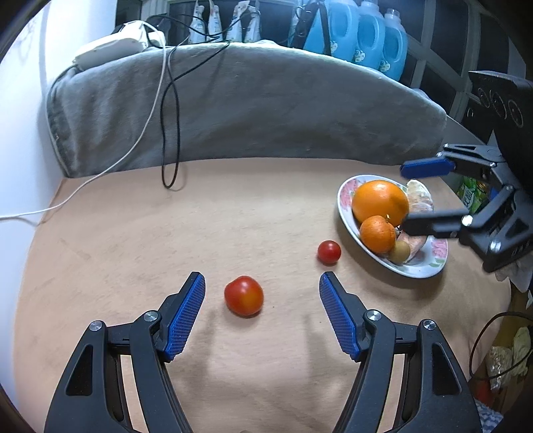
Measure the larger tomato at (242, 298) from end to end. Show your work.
Actual size ≈ 3.2 cm
Edges: (228, 309), (261, 286)
Size in pixels = √((261 - 228)² + (309 - 286)²) = 40 px
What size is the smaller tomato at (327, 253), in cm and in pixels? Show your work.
Actual size ≈ 2.6 cm
Edges: (321, 263), (336, 242)
Size in pixels = √((336 - 321)² + (263 - 242)²) = 26 px
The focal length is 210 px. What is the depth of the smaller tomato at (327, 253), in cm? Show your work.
Depth = focal length · actual size / size in pixels = 210 · 2.6 / 26 = 21.0 cm
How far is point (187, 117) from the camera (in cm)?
25.9
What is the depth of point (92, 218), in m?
0.21
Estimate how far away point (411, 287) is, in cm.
18.4
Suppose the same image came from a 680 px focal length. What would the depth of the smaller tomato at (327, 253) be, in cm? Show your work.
Depth = focal length · actual size / size in pixels = 680 · 2.6 / 26 = 68.0 cm
